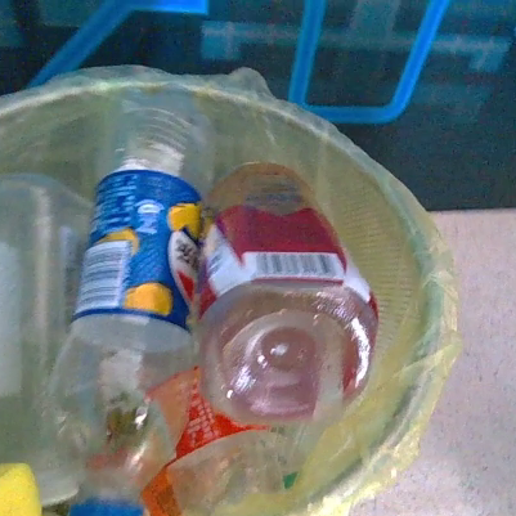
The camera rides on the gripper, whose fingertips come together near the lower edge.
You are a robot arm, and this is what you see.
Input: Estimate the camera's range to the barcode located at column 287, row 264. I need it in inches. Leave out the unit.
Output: 7.0
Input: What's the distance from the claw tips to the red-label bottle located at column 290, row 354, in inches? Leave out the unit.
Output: 3.7
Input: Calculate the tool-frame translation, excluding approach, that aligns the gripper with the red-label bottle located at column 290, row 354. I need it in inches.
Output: 0.1 right; 1.0 down
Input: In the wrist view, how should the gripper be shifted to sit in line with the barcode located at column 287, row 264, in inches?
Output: 0.0 right; 0.2 up
